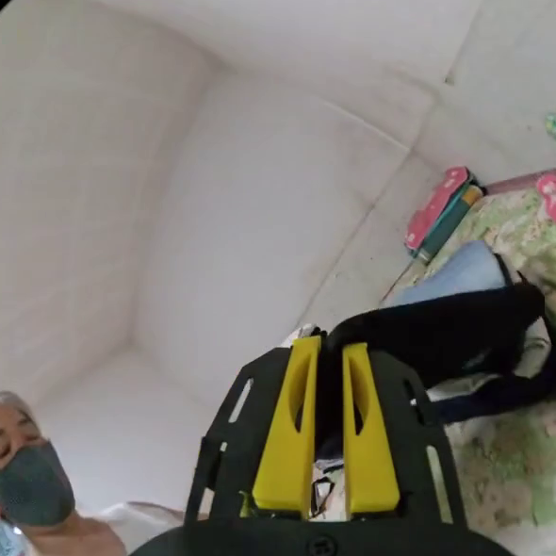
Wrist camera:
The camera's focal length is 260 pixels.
> Estimate the camera's range to the surface at (x=346, y=257). Measure in m. No need to be exact. Leave out the unit.
1.3
> Estimate the true distance between the surface at (x=430, y=209) and the surface at (x=526, y=472). Measure in m. No need to be exact. Leave out the unit.
1.0
> Relative to the camera, is the surface at (x=547, y=229) farther off than the surface at (x=202, y=221)? Yes or no?
No
> How much farther than the surface at (x=526, y=472) is the surface at (x=209, y=146) from the camera in m? No need to be exact. Leave out the unit.
1.4
> how far between the surface at (x=346, y=257) and the surface at (x=547, y=229)
Measure in m. No need to be exact. Leave out the unit.
1.0
> how far is it the surface at (x=255, y=198) to the surface at (x=202, y=221)
Measure in m. No need to be exact. Leave out the unit.
0.4
